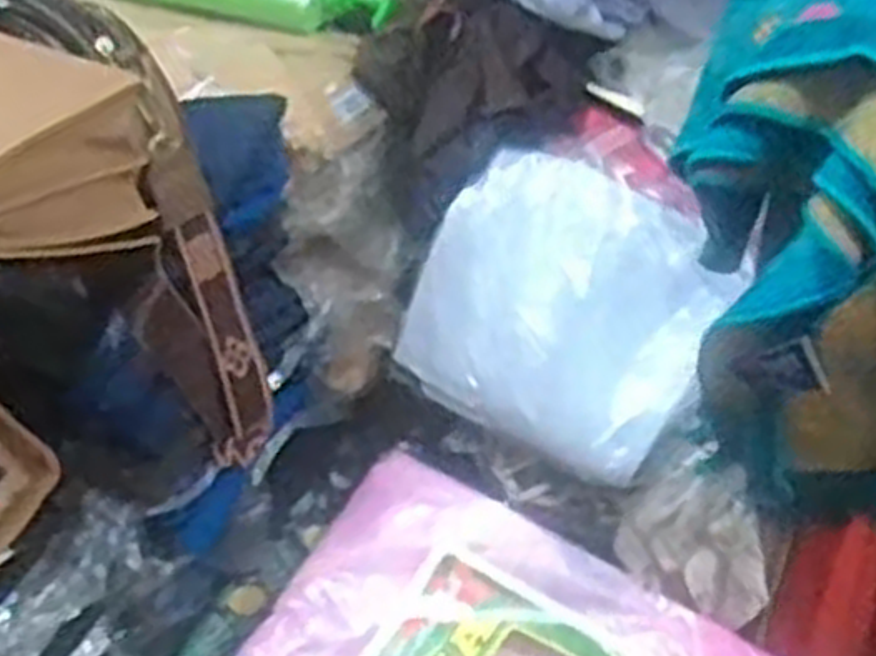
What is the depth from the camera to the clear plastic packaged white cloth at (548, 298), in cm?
89.7
